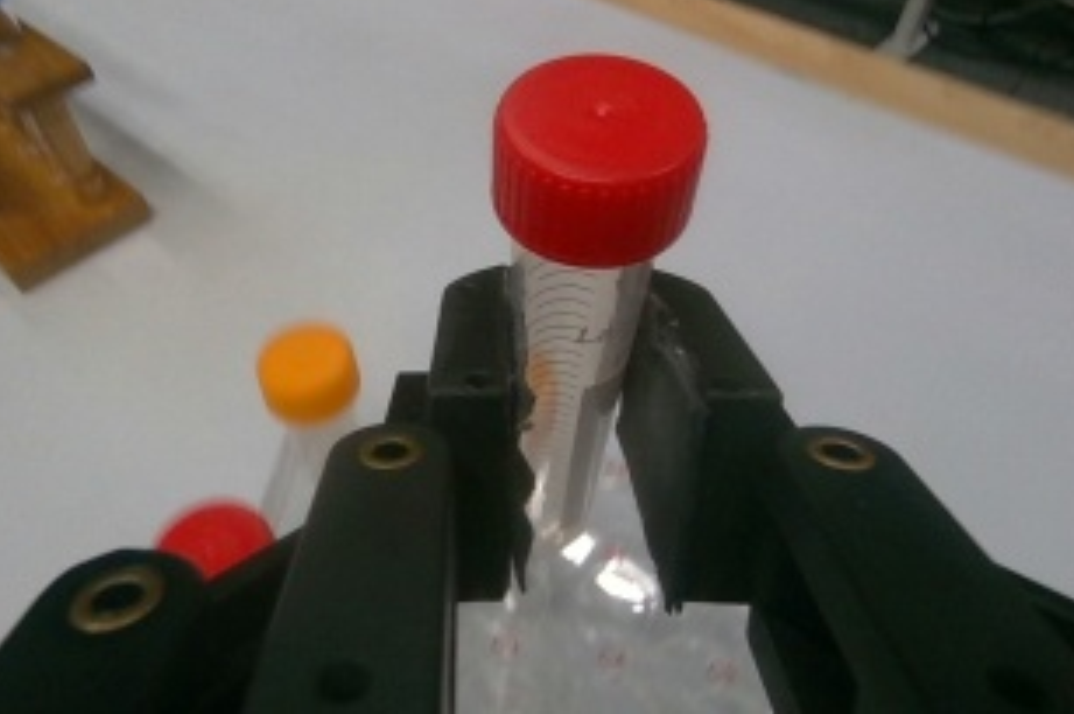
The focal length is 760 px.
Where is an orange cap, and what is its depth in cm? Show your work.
Position in the image: (309, 362)
Edges: (298, 325), (318, 422)
Apparent size = sqrt((318 - 298)**2 + (422 - 325)**2) = 99 px
Real size ~ 2.2 cm
Distance = focal length * real size / apparent size = 760 * 2.2 / 99 = 16.9 cm
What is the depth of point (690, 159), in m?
0.060
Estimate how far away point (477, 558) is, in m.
0.080
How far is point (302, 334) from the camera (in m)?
0.166
